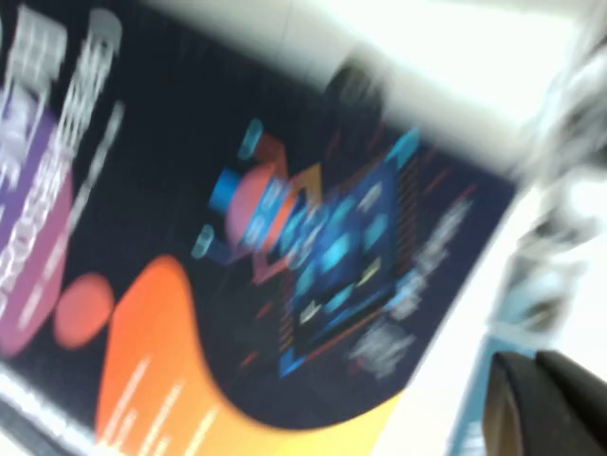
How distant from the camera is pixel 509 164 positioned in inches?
7.41

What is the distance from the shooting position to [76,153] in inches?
10.80

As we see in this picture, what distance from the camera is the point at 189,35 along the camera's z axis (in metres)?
0.249

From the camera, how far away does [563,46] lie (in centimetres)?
17.9

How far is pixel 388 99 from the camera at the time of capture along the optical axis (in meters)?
0.208

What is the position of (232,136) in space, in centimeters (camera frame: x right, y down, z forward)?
(-2.8, -4.3, 23.7)

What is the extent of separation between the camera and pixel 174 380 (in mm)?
249

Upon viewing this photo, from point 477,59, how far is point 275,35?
0.265 feet

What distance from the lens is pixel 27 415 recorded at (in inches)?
11.85

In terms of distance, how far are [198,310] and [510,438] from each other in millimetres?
162

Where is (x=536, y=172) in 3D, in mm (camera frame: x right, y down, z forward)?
(75, -22, 184)

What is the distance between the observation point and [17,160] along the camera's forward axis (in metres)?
0.293

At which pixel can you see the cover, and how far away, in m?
[238, 218], 0.234 m

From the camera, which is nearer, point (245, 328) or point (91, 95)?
point (245, 328)

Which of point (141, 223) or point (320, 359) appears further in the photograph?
point (141, 223)

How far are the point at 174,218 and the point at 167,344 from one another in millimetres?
54

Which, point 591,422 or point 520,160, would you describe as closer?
point 591,422

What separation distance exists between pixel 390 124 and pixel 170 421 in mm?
156
